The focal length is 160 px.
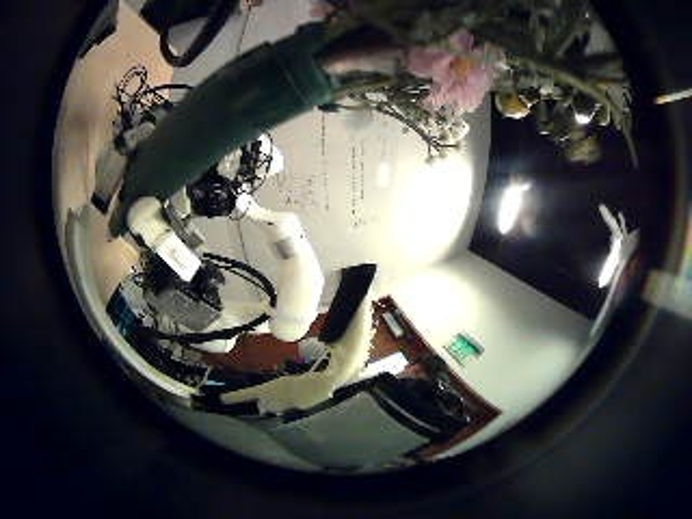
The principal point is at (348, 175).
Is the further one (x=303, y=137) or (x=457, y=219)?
(x=457, y=219)

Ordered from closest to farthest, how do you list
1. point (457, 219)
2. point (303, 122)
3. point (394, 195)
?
point (303, 122)
point (394, 195)
point (457, 219)

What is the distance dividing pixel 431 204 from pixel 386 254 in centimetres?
65.8

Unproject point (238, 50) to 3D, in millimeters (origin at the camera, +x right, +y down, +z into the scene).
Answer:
(-740, -844, 785)

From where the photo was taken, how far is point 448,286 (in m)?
1.357

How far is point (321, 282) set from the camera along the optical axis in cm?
30.7

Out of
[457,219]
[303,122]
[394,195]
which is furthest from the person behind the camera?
[457,219]

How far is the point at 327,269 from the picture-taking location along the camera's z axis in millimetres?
1252

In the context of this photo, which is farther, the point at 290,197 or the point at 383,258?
the point at 383,258

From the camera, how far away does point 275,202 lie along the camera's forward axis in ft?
3.448

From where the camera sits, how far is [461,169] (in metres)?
1.578

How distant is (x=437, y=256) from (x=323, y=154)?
1785mm

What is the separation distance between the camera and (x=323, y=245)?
1205 mm

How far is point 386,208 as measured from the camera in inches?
52.63

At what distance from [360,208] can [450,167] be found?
1055mm

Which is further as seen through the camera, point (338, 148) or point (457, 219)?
point (457, 219)

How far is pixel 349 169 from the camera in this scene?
118.3 centimetres

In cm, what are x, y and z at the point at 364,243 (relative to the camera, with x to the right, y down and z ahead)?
(13.4, 57.3, 132.4)

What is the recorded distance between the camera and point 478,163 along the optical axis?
5.483 feet

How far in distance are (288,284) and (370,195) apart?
3.415 ft

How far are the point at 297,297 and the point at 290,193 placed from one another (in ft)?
2.878

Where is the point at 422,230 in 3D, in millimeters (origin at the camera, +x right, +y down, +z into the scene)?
(753, 555, 1529)

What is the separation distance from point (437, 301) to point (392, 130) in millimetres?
1681
